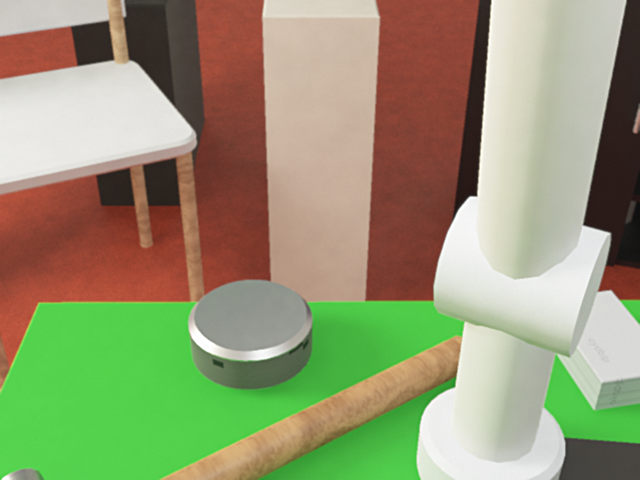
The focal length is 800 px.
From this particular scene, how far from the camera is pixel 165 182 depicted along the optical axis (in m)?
2.035

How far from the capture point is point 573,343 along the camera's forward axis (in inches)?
15.05

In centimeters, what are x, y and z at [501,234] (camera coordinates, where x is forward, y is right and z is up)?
(36.0, 8.1, 0.2)

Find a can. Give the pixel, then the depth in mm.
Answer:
(251, 335), 532 mm

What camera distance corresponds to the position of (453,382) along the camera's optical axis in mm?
547

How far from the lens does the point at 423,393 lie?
526mm

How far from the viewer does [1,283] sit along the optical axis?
1.800 metres

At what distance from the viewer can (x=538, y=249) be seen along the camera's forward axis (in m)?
0.357

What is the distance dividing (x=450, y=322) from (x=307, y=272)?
104.1 cm

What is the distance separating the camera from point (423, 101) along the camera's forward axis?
262.8 cm

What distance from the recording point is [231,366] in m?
0.523

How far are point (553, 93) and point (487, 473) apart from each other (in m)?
0.227

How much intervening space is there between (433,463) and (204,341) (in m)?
0.170

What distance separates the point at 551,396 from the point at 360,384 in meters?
0.132

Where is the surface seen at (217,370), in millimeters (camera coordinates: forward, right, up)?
(530, -67, -86)

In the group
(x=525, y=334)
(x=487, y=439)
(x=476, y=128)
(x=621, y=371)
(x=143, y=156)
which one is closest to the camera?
(x=525, y=334)

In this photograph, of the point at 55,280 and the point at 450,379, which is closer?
the point at 450,379

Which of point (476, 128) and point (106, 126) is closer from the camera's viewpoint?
point (106, 126)
